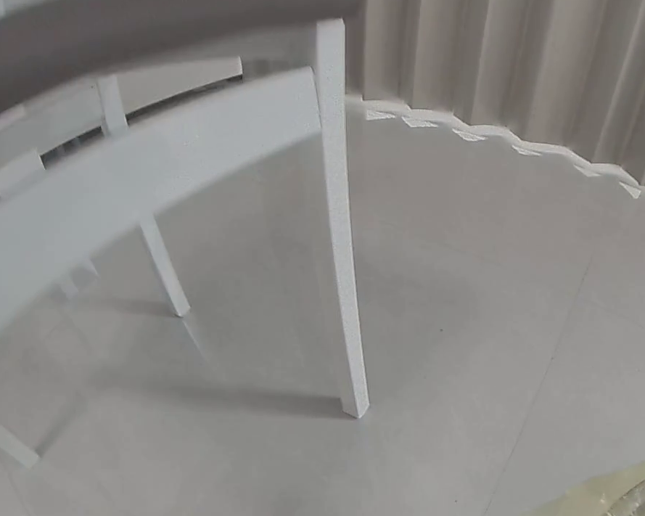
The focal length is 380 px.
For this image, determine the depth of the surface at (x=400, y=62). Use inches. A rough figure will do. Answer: 57
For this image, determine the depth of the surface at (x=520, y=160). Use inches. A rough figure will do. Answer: 44
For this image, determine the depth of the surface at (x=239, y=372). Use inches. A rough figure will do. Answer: 21
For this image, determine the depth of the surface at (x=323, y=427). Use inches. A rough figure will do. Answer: 18
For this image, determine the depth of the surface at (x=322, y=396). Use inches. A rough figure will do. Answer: 19
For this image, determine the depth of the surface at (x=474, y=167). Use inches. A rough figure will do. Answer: 42
